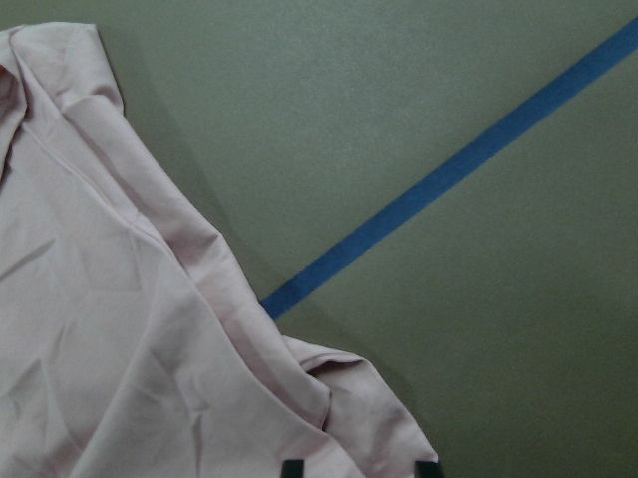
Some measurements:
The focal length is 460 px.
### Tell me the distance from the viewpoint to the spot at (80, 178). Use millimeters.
218 mm

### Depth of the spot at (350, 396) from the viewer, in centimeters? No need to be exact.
17 cm

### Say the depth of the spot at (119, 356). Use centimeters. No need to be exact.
20 cm

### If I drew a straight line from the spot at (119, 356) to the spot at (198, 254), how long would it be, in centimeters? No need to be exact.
6 cm

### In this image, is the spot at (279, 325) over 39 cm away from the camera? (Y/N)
N

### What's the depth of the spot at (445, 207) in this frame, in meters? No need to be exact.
0.18 m

